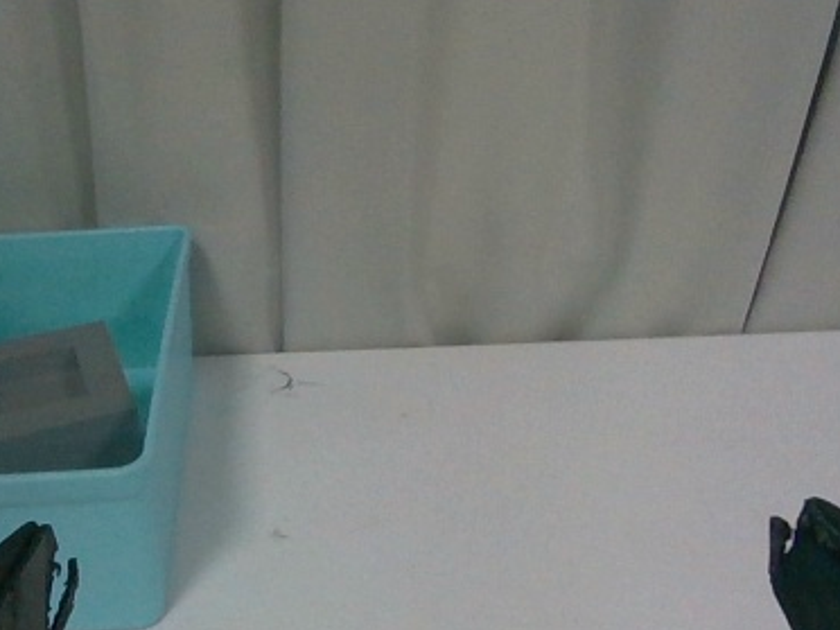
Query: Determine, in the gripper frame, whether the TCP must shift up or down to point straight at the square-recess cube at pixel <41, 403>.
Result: Down
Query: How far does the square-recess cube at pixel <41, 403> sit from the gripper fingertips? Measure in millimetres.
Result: Around 373 mm
